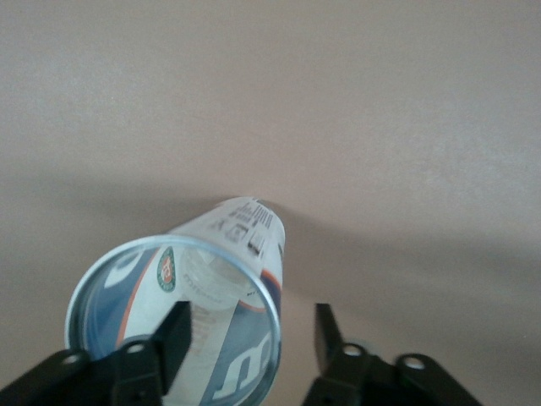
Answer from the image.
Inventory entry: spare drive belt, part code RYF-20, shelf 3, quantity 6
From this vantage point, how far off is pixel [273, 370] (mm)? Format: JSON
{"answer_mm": 131}
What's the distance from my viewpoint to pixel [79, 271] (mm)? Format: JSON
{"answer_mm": 326}
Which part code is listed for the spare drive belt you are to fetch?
RYF-20
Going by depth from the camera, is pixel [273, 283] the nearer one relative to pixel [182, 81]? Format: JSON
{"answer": true}
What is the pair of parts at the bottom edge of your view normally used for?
Gripping and holding objects
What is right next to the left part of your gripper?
A round container with a printed label
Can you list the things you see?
A labelled cylindrical container, two black gripper fingers, a plain beige surface
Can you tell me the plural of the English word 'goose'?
Geese
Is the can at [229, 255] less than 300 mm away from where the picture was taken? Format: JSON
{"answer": true}
